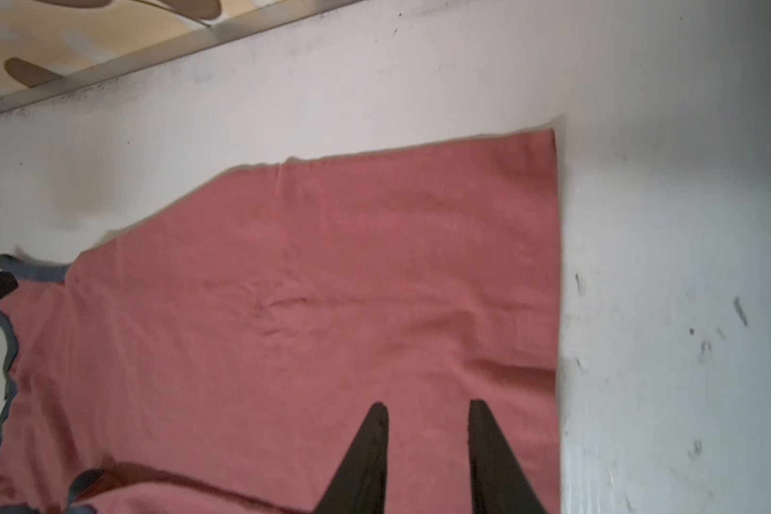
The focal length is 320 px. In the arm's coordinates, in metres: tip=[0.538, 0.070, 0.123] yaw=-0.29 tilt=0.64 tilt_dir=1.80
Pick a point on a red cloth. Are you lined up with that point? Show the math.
Red cloth: pixel (335, 284)
Spot straight below the gripper: (482, 339)
Gap right in the image ≈ -0.109 m
Gap up in the image ≈ 0.029 m
Image right, in the arm's axes = (cos(yaw), sin(yaw)) = (cos(-0.29), sin(-0.29)) = (0.958, -0.286)
Image up, in the arm's axes = (-sin(yaw), cos(yaw)) = (0.286, 0.958)
Move = gap right × image right + gap up × image up = -0.109 × (0.958, -0.286) + 0.029 × (0.286, 0.958) = (-0.096, 0.059) m
New position = tip + move = (0.538, 0.070) + (-0.096, 0.059) = (0.442, 0.129) m
Length of the move = √((-0.096)² + 0.059²) = 0.113 m
Lined up (within 0.02 m)? 0.113 ≥ 0.02, so no
